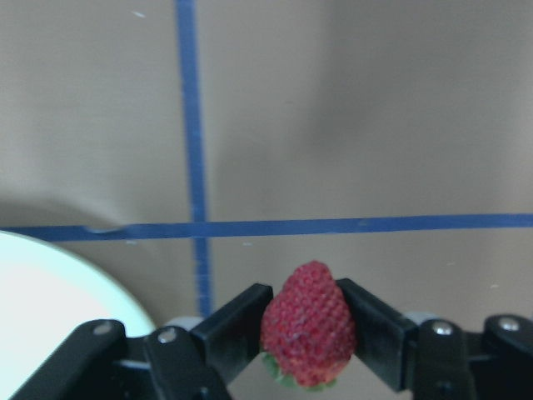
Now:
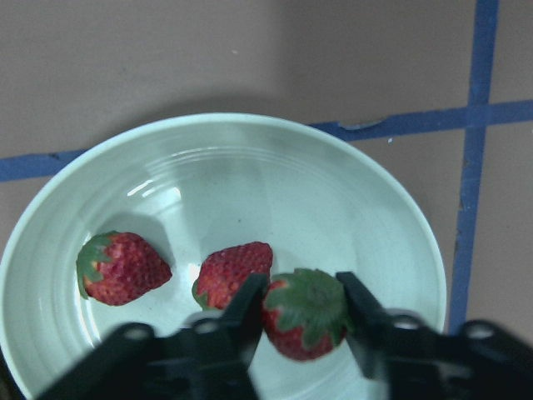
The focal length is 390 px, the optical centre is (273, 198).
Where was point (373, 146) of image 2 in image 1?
[115, 246]
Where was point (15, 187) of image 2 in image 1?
out of view
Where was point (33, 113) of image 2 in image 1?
out of view
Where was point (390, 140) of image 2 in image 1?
[128, 242]
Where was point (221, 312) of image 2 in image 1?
on the gripper
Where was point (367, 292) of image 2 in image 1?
on the gripper
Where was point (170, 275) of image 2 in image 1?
out of view
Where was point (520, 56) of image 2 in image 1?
[225, 190]
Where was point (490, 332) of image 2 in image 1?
on the gripper
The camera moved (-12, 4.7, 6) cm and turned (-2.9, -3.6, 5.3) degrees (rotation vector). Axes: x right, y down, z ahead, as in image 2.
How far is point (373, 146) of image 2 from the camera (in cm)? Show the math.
Match in image 1: (115, 246)
Lens distortion: small
Corrected for the turn = (115, 246) rotated by (2.9, 3.6, -5.3) degrees = (148, 238)
Shift in x = 148 − 373 = -225 px
Pixels from centre = 148 − 273 = -125 px
Depth = (focal length × move right − pixels from centre × move ahead) ÷ shift = (390 × (-12) − (-125) × 6) ÷ (-225) = (-4680 − (-750)) ÷ (-225) = -3930 ÷ (-225) = 17.5 cm
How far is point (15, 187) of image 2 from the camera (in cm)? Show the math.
Match in image 1: out of view, so can't triangulate
Depth ≈ 16.9 cm
